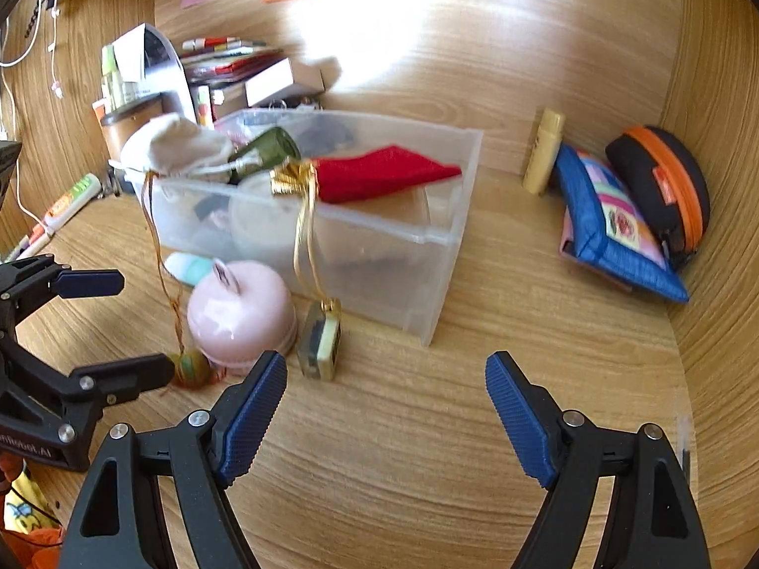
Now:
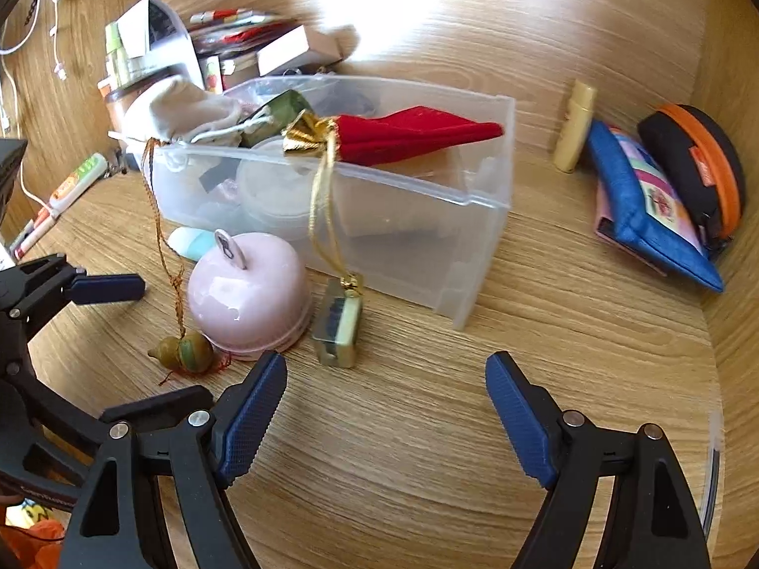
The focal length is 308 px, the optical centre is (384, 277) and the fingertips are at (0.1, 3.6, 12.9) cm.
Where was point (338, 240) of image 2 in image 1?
[318, 269]
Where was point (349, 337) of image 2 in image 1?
[329, 353]
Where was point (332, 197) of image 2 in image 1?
[313, 232]
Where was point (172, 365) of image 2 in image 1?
[172, 378]
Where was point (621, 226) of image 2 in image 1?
[581, 247]
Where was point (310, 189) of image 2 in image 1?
[294, 227]
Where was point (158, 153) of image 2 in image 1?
[156, 184]
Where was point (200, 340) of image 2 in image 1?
[198, 356]
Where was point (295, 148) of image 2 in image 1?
[281, 191]
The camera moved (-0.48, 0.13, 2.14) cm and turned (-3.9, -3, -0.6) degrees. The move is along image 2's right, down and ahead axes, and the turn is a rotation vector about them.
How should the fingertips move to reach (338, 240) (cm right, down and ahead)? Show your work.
Same point in image 1: (318, 269)
Lens distortion: small
Without the rotation = (318, 269) rotated by (3.9, 3, 0.6) degrees = (335, 248)
Shift in y = 248 − 240 = 8 px, too small to triangulate
Depth by eye ≈ 14.3 cm
Right of the camera = (x − centre x) × depth / focal length = (338 − 384) × 14.3 / 308 = -2.1 cm
Down from the camera = (y − centre y) × depth / focal length = (240 − 277) × 14.3 / 308 = -1.7 cm
From the fingertips = (right, down, depth) − fingertips = (-2.1, -1.7, 14.3) − (0.1, 3.6, 12.9) = (-2.2, -5.3, 1.4) cm
If I closed now, would that point be between the fingertips? no
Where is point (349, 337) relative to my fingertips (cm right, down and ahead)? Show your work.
Same point in image 1: (329, 353)
Lens distortion: small
Without the rotation = (329, 353) rotated by (3.9, 3, 0.6) degrees = (345, 330)
Shift in y = 330 − 337 = -7 px, too small to triangulate
Depth by eye ≈ 12.2 cm
Right of the camera = (x − centre x) × depth / focal length = (349 − 384) × 12.2 / 308 = -1.4 cm
Down from the camera = (y − centre y) × depth / focal length = (337 − 277) × 12.2 / 308 = 2.4 cm
From the fingertips = (right, down, depth) − fingertips = (-1.4, 2.4, 12.2) − (0.1, 3.6, 12.9) = (-1.5, -1.2, -0.7) cm
If I closed now, would that point be between the fingertips? maybe
